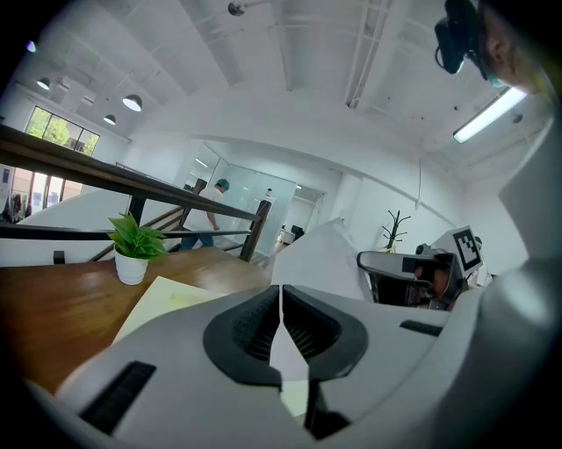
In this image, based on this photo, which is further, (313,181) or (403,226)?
(313,181)

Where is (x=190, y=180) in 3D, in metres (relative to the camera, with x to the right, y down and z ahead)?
(-2.541, -1.243, 3.299)

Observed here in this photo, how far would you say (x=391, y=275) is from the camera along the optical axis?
0.418 ft

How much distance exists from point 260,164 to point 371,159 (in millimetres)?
3023

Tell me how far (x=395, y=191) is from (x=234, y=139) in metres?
2.81

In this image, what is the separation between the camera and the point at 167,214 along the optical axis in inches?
70.29

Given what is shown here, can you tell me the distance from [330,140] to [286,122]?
0.78m

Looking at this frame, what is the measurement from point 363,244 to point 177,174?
4027 millimetres

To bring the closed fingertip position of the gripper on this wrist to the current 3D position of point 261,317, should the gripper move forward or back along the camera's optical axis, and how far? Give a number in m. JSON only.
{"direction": "back", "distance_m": 0.034}

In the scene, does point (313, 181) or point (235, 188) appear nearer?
point (313, 181)

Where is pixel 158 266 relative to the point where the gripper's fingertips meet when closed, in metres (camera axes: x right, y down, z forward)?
(-0.451, 0.103, 0.264)

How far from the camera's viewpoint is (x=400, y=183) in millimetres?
1556

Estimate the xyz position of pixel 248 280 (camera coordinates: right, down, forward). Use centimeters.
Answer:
(-14.9, 26.8, 59.0)

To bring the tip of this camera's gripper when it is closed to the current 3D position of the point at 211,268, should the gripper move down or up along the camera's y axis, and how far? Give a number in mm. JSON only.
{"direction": "down", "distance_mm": 154}

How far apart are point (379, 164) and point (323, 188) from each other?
6.535 feet

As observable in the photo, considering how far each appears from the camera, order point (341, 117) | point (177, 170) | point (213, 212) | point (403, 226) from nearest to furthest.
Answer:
1. point (213, 212)
2. point (403, 226)
3. point (341, 117)
4. point (177, 170)

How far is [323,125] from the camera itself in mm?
1777

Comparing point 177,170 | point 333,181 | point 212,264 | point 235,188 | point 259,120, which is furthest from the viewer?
point 235,188

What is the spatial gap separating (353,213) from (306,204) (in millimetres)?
2828

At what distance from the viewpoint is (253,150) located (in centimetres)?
360.1

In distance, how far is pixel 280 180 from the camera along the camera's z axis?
3.88m

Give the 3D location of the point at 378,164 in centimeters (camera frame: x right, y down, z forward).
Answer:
(149.8, -89.7, 164.2)

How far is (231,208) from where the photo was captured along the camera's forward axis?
1.00 metres

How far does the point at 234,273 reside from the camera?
0.61m

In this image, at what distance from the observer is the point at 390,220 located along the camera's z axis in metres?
1.63

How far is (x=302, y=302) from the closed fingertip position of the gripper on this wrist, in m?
0.03

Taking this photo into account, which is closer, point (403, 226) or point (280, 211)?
point (403, 226)
